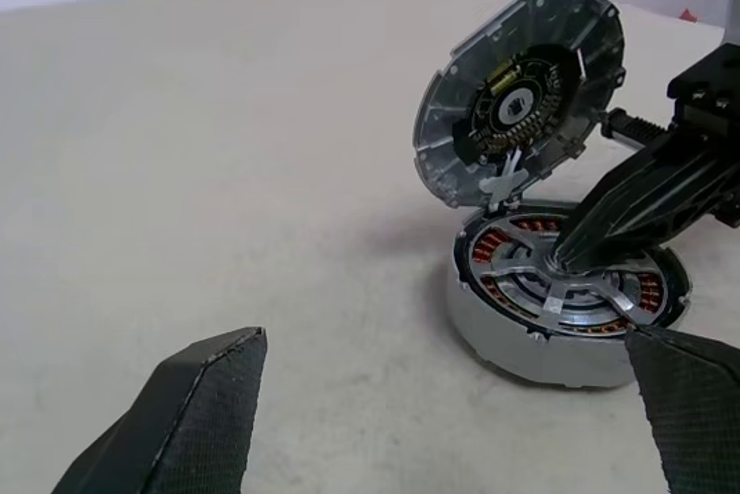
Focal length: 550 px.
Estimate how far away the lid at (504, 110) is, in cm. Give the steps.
Actual span ≈ 7.3 cm
Edges: (421, 177), (619, 19)
Apparent span = √((619 - 421)² + (177 - 19)²) = 253 px
Distance = focal length × actual span / apparent span = 550 × 7.3 / 253 = 15.9 cm
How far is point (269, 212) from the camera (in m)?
0.26
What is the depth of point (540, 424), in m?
0.18
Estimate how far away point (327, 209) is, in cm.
26.3
